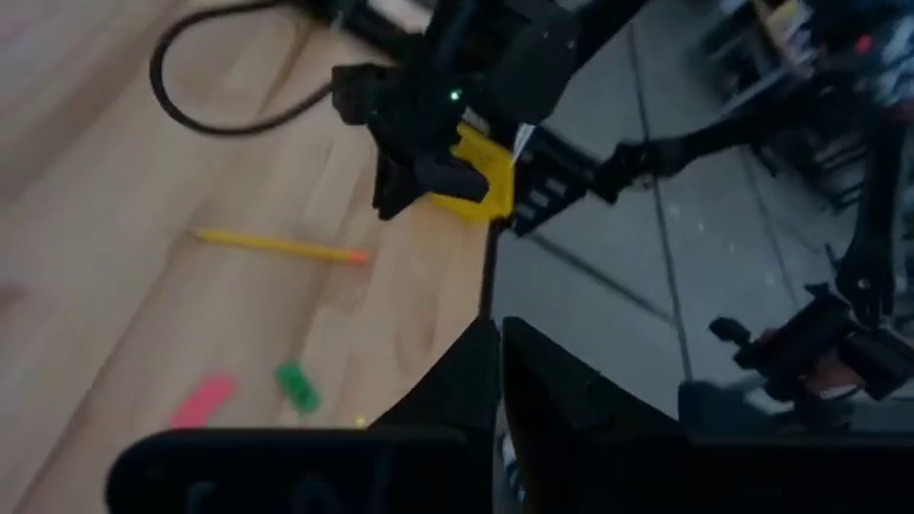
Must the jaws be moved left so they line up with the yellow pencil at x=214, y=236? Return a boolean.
True
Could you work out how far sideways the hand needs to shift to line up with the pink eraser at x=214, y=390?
Left 21.6 cm
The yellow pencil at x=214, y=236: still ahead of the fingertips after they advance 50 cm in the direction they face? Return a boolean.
False
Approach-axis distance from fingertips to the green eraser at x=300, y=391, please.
Around 25.9 cm
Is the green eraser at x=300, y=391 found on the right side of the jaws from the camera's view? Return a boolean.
False
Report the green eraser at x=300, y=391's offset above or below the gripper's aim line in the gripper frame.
Down 20.1 cm
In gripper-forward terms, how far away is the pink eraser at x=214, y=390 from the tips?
Around 22.6 cm
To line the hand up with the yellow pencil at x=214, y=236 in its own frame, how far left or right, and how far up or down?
Left 24.7 cm, down 7.3 cm
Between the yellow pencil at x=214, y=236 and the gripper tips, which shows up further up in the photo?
The yellow pencil at x=214, y=236
